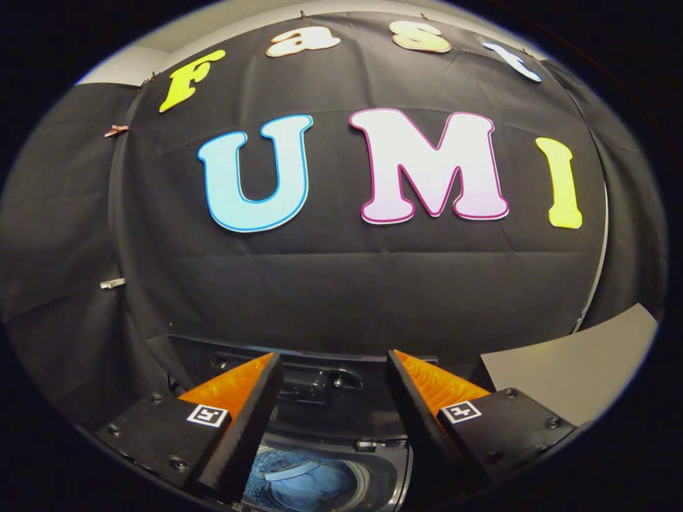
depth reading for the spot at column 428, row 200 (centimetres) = 45
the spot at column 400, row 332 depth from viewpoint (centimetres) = 51
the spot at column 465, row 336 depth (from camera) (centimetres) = 49
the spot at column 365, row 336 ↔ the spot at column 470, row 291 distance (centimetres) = 28
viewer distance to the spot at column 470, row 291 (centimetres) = 47
